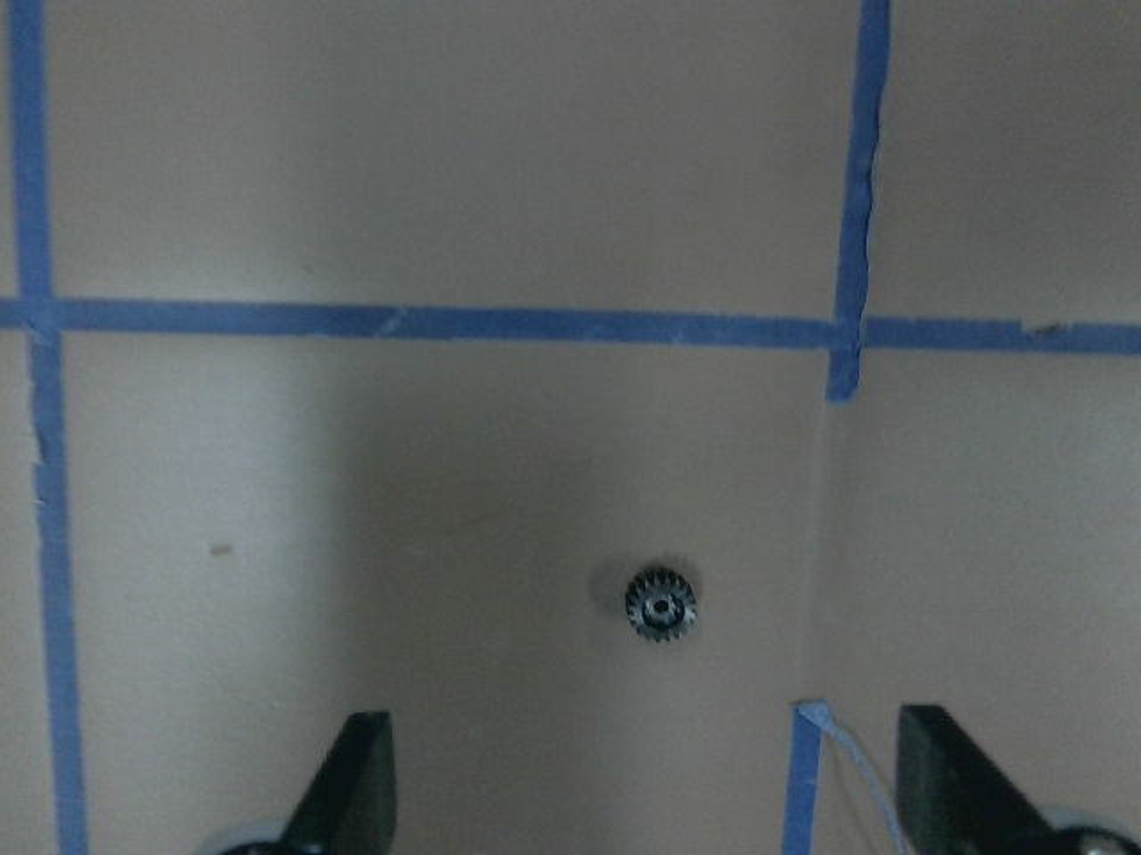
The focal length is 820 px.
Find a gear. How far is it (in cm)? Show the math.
Position in the image: (660, 597)
Edges: (661, 567), (661, 640)
Apparent size = 640 − 567 = 73 px
Actual size ≈ 2.3 cm
Depth = focal length × actual size / apparent size = 820 × 2.3 / 73 = 25.8 cm
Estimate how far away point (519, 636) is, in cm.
24.7
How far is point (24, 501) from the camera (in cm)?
23.5
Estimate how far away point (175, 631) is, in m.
0.24
